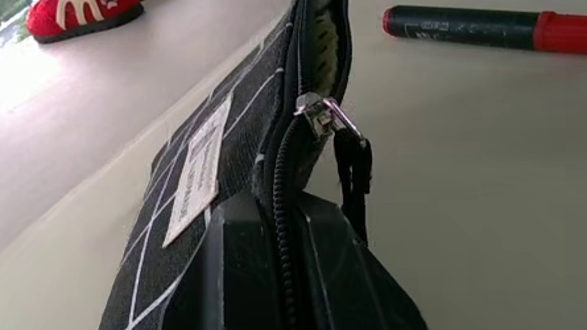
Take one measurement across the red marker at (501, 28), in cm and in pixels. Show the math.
Physical span: about 1.7 cm
Opposite edges: (500, 46), (503, 10)
Span in the image = sqrt((503 - 500)^2 + (46 - 10)^2) = 36 px
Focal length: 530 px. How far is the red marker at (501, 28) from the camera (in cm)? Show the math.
Depth = focal length * physical span / span in the image = 530 * 1.7 / 36 = 25.0 cm
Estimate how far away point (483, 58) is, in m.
0.266
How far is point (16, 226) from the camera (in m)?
0.281
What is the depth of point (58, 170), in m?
0.318
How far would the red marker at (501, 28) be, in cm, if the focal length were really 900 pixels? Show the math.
Depth = focal length * physical span / span in the image = 900 * 1.7 / 36 = 42.5 cm
